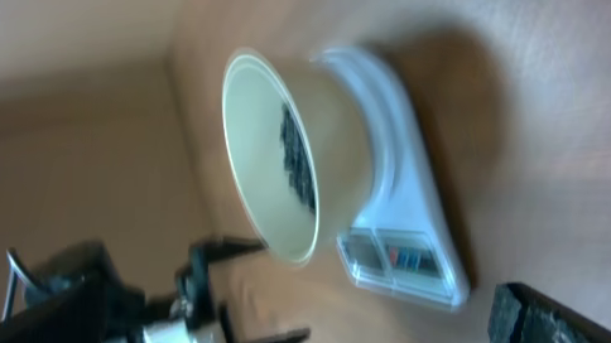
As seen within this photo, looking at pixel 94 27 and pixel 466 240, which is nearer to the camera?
pixel 466 240

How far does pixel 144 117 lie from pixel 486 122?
918 mm

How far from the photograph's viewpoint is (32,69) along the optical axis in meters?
0.86

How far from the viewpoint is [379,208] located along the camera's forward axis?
336 mm

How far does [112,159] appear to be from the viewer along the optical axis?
97.4 centimetres

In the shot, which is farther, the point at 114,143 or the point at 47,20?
the point at 114,143

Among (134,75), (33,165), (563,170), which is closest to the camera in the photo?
(563,170)

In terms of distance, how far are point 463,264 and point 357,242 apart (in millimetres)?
112

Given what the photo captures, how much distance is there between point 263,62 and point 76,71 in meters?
0.85

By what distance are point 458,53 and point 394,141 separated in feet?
0.24

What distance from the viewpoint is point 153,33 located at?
862 millimetres

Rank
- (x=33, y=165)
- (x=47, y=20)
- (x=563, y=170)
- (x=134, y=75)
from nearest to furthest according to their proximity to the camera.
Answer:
(x=563, y=170) → (x=47, y=20) → (x=33, y=165) → (x=134, y=75)

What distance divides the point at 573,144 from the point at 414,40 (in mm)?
126

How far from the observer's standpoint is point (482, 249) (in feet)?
0.95

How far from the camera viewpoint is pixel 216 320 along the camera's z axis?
0.38 metres

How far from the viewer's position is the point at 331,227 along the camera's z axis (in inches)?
11.05

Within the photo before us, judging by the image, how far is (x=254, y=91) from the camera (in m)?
0.37

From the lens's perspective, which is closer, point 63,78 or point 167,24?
point 167,24

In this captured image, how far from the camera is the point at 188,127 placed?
1.01 meters

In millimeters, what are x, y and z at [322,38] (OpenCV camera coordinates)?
(16, -128, 388)

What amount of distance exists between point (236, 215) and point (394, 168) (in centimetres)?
57.7

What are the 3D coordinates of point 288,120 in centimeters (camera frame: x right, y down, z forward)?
(-1.5, -4.7, 37.4)

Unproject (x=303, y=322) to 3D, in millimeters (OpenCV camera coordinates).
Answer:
(-3, 240, 666)
